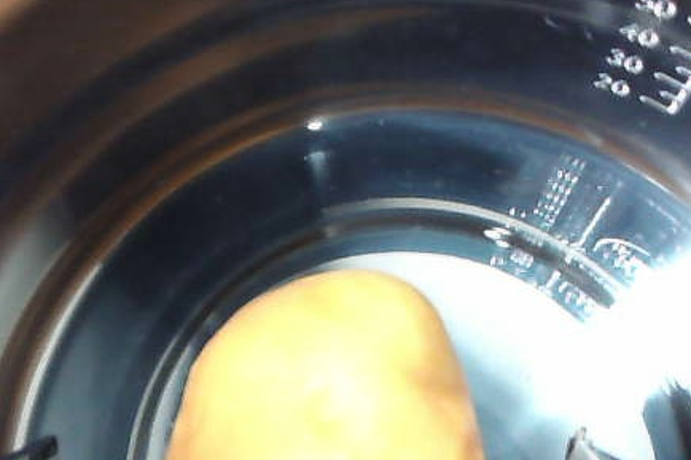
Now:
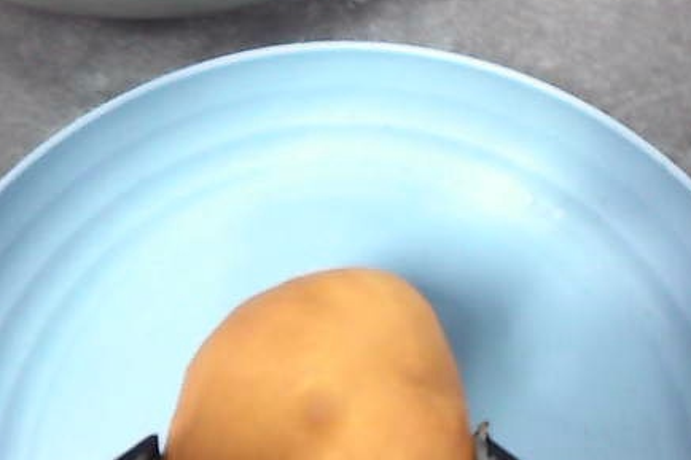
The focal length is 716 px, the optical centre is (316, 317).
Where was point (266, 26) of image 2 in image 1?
out of view
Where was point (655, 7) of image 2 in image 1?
out of view
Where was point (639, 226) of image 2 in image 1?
out of view
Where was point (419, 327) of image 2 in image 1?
moved
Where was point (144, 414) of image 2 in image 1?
out of view
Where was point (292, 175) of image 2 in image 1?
out of view
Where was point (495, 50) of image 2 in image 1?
out of view
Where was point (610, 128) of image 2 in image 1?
out of view
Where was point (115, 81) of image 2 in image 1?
out of view
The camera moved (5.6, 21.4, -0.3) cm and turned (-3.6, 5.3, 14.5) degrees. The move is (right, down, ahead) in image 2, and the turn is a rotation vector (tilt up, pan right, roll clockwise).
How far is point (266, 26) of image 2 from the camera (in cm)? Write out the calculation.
In image 1: out of view, so can't triangulate
Estimated depth ≈ 19.3 cm
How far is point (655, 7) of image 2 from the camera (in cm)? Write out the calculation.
In image 1: out of view, so can't triangulate
Estimated depth ≈ 18.8 cm
